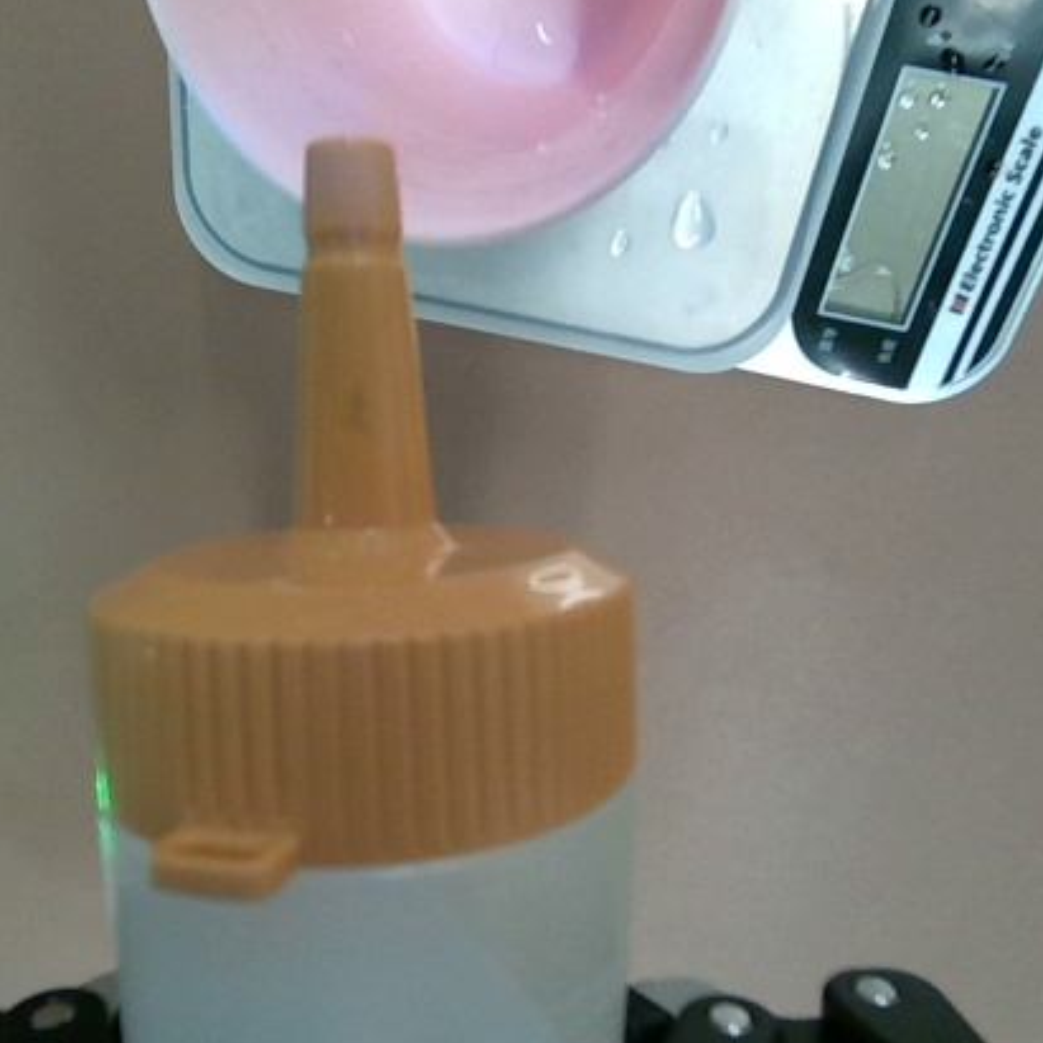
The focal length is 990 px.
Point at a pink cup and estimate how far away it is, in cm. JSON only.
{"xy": [521, 72], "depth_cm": 19.4}
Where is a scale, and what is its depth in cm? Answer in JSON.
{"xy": [848, 214], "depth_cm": 21.8}
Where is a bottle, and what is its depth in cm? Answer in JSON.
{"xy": [369, 709], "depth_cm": 7.3}
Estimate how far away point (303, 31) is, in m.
0.15
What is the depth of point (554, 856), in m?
0.09
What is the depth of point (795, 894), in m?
0.38
